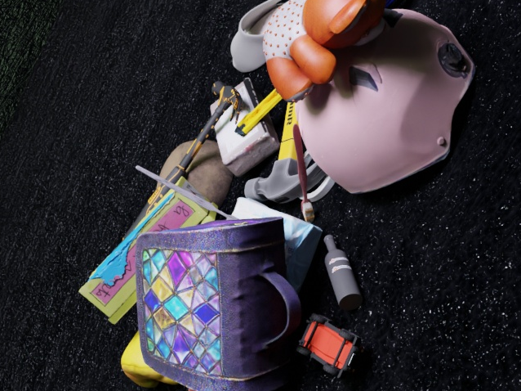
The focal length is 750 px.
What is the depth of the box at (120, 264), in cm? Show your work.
Opposite edges: (194, 200), (95, 306)
Physical size ≈ 22.3 cm
Size in pixels = √((194 - 95)² + (306 - 200)²) = 145 px
Distance = focal length × physical size / size in pixels = 750 × 22.3 / 145 = 115.3 cm
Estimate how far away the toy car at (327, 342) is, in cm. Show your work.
Opposite edges: (304, 332), (352, 359)
Physical size ≈ 6.5 cm
Size in pixels = √((352 - 304)² + (359 - 332)²) = 55 px
Distance = focal length × physical size / size in pixels = 750 × 6.5 / 55 = 88.6 cm
